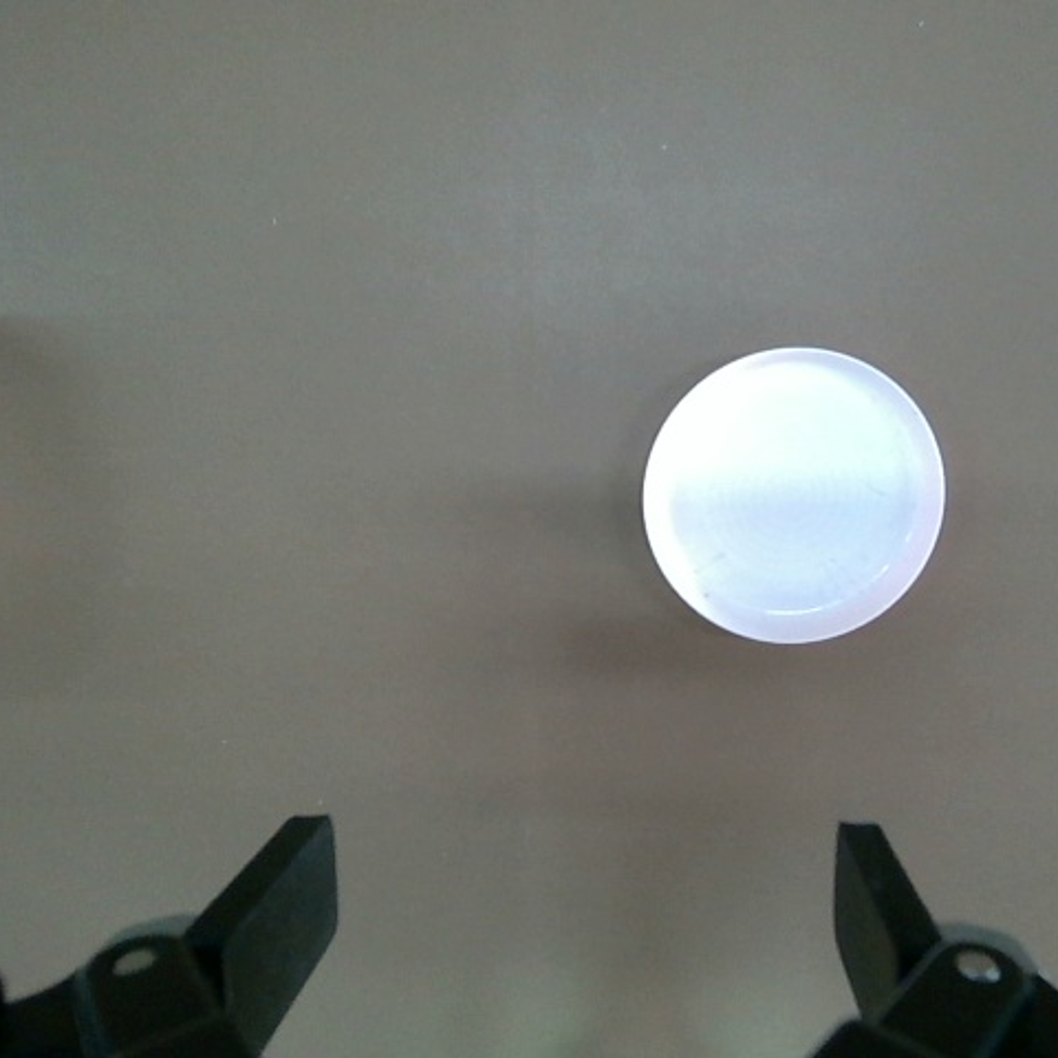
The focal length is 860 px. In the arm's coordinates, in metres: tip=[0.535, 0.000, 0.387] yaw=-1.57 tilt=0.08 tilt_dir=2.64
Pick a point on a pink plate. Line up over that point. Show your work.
Pink plate: pixel (796, 494)
Going straight down, the gripper lands at: (649, 517)
Error right in the picture ≈ 0.091 m
Error up in the picture ≈ 0.012 m
Picture right, in the arm's axes = (cos(yaw), sin(yaw)) = (cos(-1.57), sin(-1.57)) = (0.001, -1.000)
Picture up, in the arm's axes = (-sin(yaw), cos(yaw)) = (1.000, 0.001)
Move = error right · picture right + error up · picture up = 0.091 · (0.001, -1.000) + 0.012 · (1.000, 0.001) = (0.012, -0.091) m
New position = tip + move = (0.535, 0.000) + (0.012, -0.091) = (0.547, -0.091) m
Length of the move = √(0.012² + (-0.091)²) = 0.092 m
Lined up already (within 0.02 m)? 0.092 ≥ 0.02, so no
